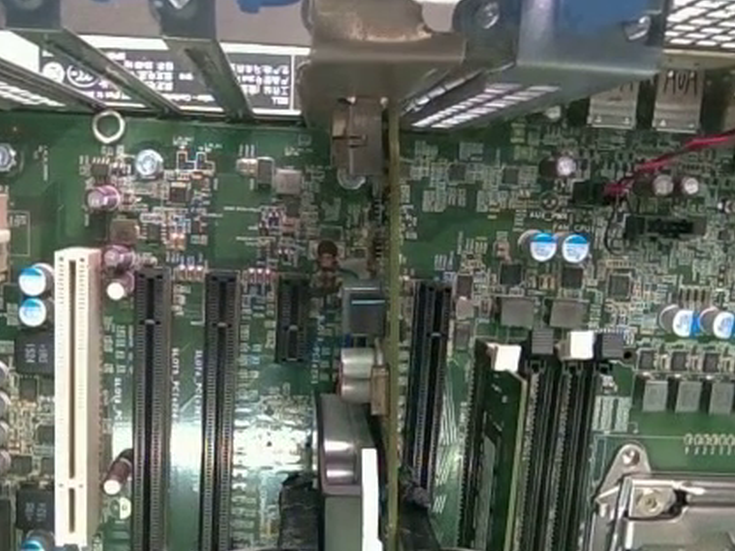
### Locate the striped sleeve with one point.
The camera can't see the striped sleeve from here.

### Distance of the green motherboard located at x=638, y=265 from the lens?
21.6 centimeters

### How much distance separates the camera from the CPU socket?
22.7 centimeters

